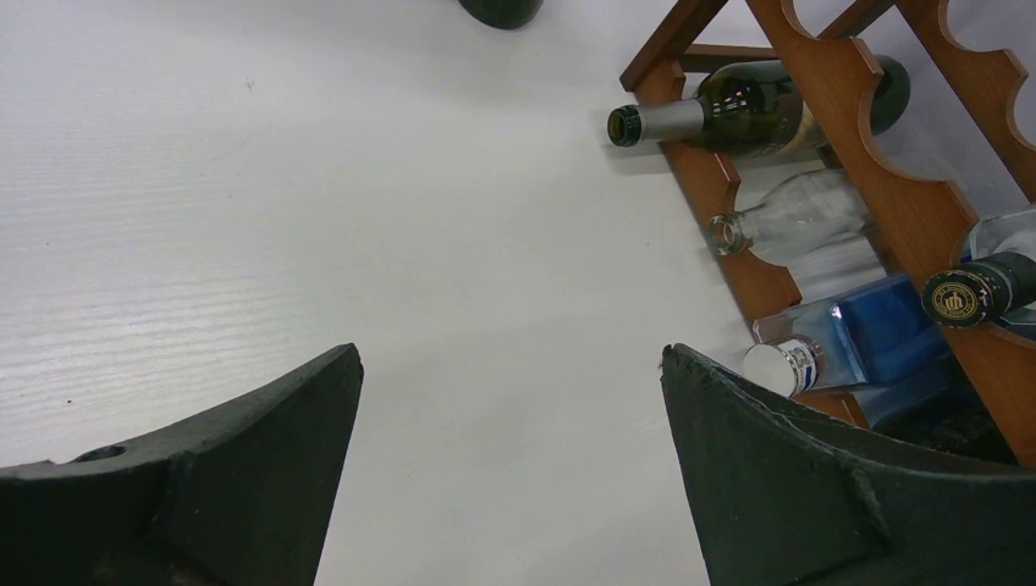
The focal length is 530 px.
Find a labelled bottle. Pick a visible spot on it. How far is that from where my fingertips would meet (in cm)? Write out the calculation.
Where the fingertips would meet: at (509, 354), depth ≈ 15.0 cm
Labelled bottle: at (858, 338), depth ≈ 29.6 cm
Forward = object depth − fingertip depth = 29.6 − 15.0 = 14.6 cm
Right of the fingertips ≈ 19.5 cm
Down from the fingertips ≈ 0.8 cm
Total distance = √(forward² + right² + down²) = √(14.6² + 19.5² + 0.8²) = 24.4 cm
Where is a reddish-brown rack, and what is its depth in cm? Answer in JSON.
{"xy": [922, 213], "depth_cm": 28.1}
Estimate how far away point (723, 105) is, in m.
0.395
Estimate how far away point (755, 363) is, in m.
0.303
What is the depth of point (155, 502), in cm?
6.4
